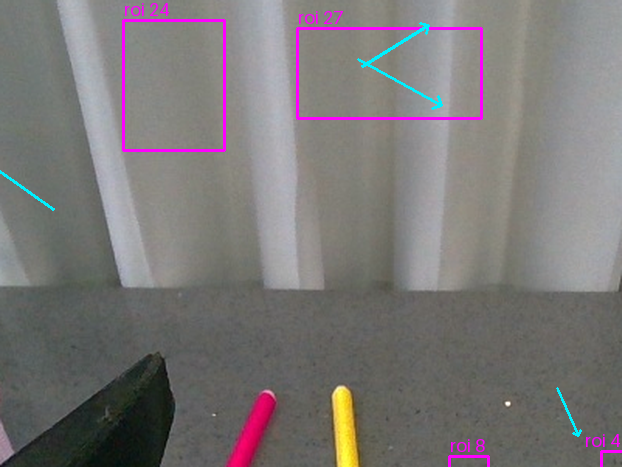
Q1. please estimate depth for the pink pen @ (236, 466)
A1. approx. 43.8 cm

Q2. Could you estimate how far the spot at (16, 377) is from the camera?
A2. approx. 55.9 cm

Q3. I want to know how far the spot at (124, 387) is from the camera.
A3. approx. 9.0 cm

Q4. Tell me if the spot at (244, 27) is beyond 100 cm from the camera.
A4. no

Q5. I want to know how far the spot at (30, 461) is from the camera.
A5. approx. 7.6 cm

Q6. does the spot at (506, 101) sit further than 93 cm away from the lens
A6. no

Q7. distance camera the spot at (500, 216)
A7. approx. 63.1 cm

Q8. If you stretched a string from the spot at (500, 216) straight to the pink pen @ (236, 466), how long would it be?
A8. approx. 36.4 cm

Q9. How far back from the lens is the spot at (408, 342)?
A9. approx. 57.0 cm

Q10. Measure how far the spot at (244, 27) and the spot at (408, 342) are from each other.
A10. approx. 31.9 cm

